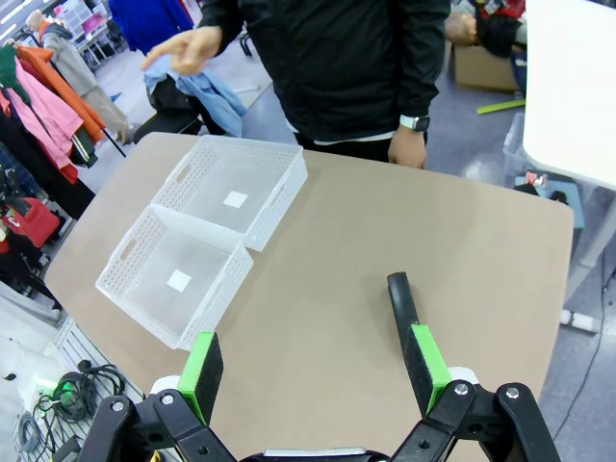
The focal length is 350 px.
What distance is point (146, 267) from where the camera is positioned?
0.710 metres

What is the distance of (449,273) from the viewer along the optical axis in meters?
0.501

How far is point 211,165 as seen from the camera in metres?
0.814

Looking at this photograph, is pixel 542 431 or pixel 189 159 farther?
pixel 189 159

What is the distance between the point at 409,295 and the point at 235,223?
387 millimetres

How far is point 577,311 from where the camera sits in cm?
112.7

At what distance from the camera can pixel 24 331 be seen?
148.1 centimetres

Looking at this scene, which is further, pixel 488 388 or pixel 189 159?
pixel 189 159

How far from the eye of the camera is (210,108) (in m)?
2.060

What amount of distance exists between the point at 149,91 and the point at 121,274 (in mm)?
1989

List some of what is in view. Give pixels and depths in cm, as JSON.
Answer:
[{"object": "stapler", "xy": [401, 299], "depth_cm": 44.9}]

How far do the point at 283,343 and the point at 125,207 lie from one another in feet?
2.044

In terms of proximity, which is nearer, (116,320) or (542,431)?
(542,431)

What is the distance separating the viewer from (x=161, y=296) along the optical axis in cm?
65.1

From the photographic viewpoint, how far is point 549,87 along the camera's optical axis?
2.127 feet

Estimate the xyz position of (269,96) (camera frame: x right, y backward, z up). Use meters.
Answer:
(-0.311, -2.645, 1.138)

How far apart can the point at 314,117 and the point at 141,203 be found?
0.494 metres

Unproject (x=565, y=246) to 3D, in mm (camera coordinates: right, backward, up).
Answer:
(410, -452, -14)
